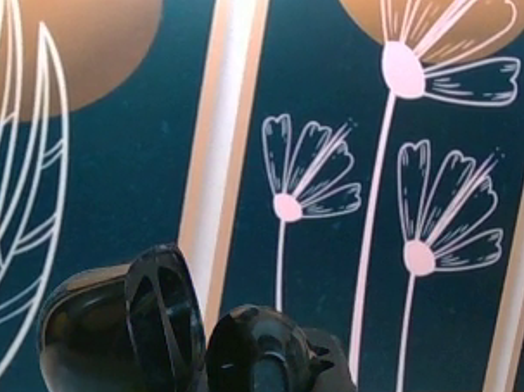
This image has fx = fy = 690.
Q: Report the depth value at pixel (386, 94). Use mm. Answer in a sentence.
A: Along the camera's viewing axis, pixel (386, 94) is 597 mm out.
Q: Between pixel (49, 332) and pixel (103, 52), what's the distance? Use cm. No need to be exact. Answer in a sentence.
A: The distance separating pixel (49, 332) and pixel (103, 52) is roughly 43 cm.
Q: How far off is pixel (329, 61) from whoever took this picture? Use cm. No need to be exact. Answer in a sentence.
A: Pixel (329, 61) appears at a camera distance of 57 cm.
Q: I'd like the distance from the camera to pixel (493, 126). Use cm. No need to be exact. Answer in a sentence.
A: Pixel (493, 126) appears at a camera distance of 65 cm.
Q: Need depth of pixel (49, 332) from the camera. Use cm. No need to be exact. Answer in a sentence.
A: Measured from the camera, pixel (49, 332) is 8 cm away.
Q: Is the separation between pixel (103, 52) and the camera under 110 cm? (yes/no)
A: Yes.
